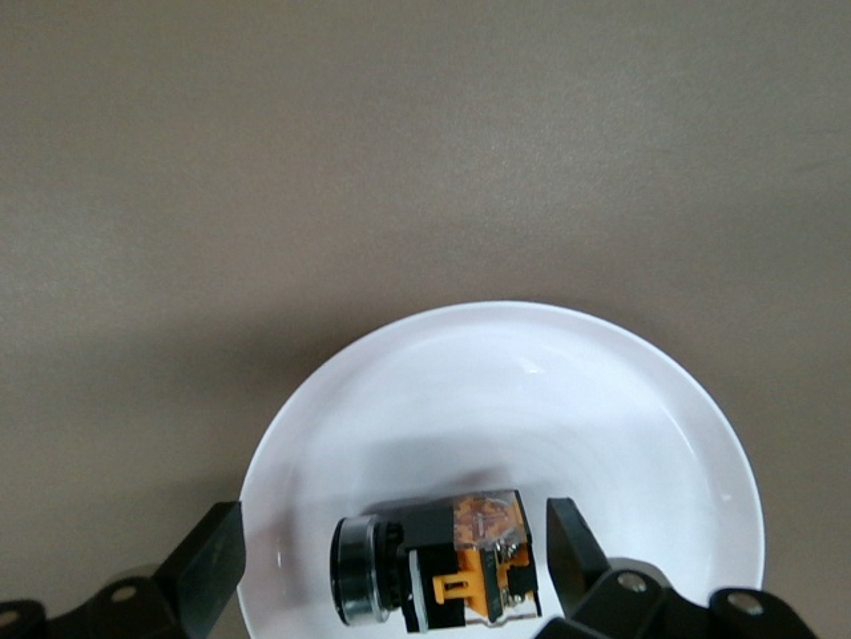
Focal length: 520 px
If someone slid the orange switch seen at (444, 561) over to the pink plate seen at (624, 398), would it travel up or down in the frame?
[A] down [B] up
B
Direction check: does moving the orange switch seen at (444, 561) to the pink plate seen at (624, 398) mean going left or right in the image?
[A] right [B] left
A
